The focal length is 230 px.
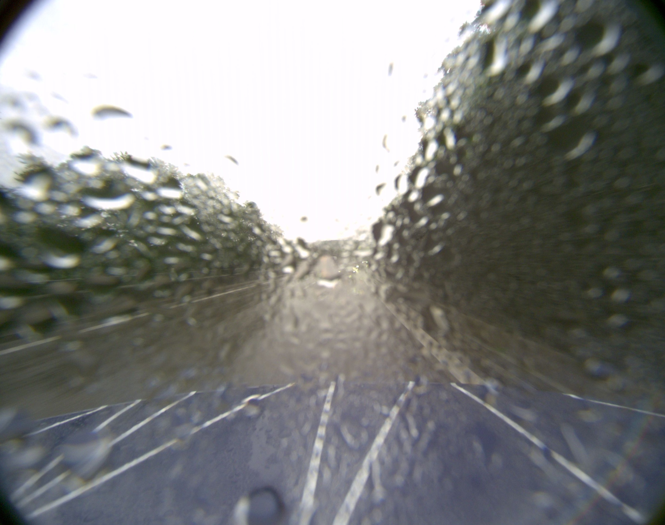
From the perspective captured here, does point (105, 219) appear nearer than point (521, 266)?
No

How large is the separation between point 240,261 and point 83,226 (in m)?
13.0

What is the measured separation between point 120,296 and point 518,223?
1220 centimetres

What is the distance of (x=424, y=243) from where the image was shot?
10122 millimetres

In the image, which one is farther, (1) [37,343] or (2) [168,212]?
(2) [168,212]

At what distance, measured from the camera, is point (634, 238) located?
108 inches

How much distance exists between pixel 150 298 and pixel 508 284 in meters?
12.3

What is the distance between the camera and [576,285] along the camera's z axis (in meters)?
3.25

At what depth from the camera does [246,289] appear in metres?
15.4

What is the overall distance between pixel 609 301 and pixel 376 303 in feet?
20.9

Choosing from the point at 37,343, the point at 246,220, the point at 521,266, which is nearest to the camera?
the point at 521,266

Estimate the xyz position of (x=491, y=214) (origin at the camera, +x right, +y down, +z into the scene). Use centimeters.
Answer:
(381, -121, 562)

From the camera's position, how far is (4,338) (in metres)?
5.37

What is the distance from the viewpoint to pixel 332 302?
9.23 metres

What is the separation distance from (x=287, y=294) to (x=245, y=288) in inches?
196

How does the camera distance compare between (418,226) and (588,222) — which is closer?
(588,222)

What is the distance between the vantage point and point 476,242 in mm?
6037

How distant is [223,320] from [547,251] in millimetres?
7930

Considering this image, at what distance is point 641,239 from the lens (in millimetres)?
2671

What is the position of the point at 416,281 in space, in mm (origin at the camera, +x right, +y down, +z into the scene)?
(3480, 695, 9814)

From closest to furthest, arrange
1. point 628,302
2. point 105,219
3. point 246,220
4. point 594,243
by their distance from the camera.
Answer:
point 628,302, point 594,243, point 105,219, point 246,220

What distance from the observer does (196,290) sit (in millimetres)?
12628

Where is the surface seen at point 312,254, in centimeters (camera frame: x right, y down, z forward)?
(-599, -313, 6685)
